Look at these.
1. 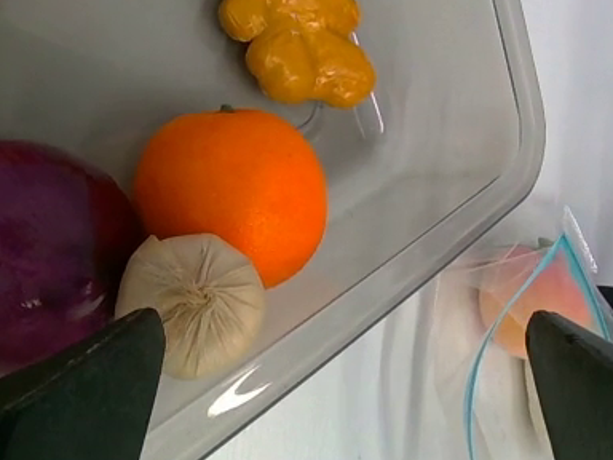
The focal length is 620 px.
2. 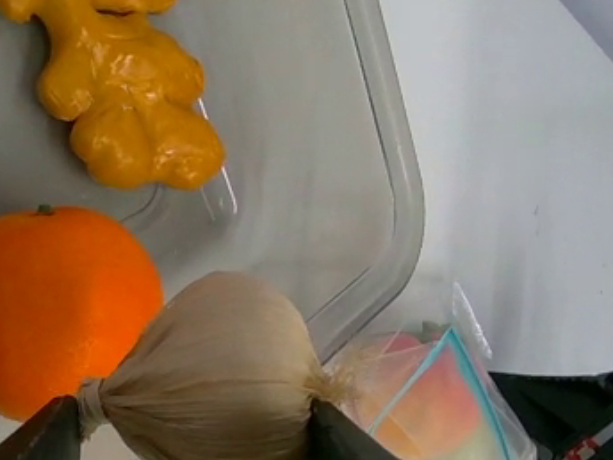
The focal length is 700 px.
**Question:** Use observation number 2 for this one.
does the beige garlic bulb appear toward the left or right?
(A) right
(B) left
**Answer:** (B) left

